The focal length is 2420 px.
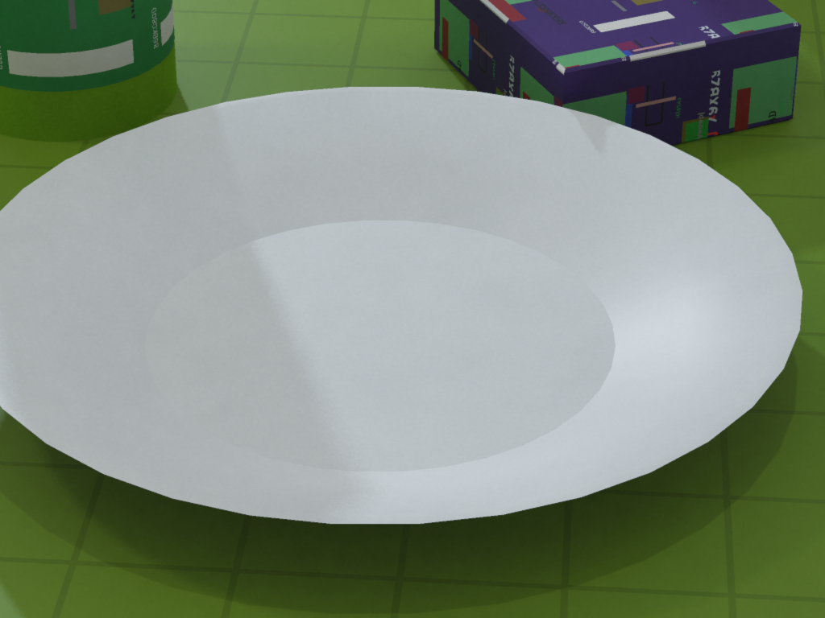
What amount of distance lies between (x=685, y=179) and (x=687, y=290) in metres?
0.041

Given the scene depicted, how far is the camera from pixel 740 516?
0.507m

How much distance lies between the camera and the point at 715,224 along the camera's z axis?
577 mm

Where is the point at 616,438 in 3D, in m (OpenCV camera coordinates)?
(0.043, 0.027, 0.509)

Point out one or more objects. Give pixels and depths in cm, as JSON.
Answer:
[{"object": "plate", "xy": [387, 305], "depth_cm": 57.1}]

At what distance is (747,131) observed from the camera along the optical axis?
2.149 feet

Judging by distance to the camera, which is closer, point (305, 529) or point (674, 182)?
point (305, 529)

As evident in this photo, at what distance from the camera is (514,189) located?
607mm

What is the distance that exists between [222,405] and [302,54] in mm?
187

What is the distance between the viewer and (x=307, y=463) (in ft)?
1.694

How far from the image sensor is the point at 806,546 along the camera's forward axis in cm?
49.8

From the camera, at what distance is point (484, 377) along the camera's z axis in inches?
21.43

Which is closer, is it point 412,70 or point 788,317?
point 788,317

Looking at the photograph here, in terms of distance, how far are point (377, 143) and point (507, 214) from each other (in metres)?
0.041

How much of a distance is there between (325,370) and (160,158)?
89 millimetres

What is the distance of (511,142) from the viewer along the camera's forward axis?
2.021ft

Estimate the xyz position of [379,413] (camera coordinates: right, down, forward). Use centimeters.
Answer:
(-0.7, 2.3, 53.2)
